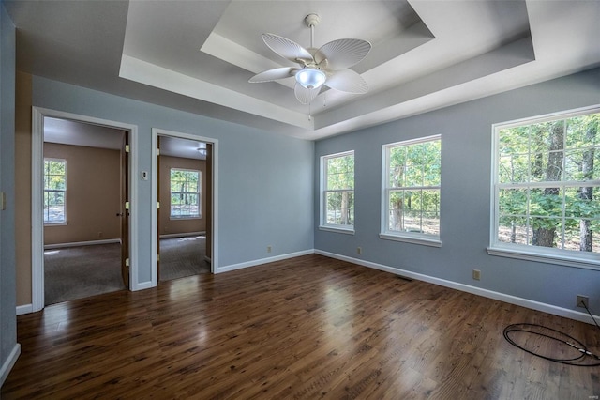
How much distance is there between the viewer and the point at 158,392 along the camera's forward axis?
1534 millimetres

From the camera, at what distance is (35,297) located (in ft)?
8.53

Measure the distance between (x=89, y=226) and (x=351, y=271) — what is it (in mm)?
6827

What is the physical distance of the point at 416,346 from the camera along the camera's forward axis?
6.73 ft

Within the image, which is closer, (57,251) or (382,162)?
(382,162)

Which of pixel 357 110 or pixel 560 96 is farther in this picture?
pixel 357 110

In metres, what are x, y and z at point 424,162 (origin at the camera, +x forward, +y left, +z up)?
(3.76, -1.94, 0.58)

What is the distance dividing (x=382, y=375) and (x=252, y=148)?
374 centimetres

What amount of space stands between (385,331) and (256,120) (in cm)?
343

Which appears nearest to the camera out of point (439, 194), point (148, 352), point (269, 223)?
point (148, 352)

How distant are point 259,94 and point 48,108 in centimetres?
242

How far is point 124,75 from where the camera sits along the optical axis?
8.48 ft

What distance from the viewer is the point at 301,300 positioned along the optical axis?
295 centimetres

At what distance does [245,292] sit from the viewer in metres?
3.20

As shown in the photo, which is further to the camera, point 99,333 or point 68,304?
point 68,304

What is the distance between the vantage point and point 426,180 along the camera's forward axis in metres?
3.72

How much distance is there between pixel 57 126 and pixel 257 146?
3.98m

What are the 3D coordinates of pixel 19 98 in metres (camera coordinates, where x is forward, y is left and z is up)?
(2.49, 2.91, 1.05)

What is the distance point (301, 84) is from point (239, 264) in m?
3.14

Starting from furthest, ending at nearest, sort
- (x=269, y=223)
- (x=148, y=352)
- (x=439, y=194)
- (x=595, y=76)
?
(x=269, y=223)
(x=439, y=194)
(x=595, y=76)
(x=148, y=352)

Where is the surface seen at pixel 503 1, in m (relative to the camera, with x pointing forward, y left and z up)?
(1.92, -1.62, 1.58)

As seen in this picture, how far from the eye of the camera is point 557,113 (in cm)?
261

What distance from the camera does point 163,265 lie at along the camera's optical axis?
14.3 feet
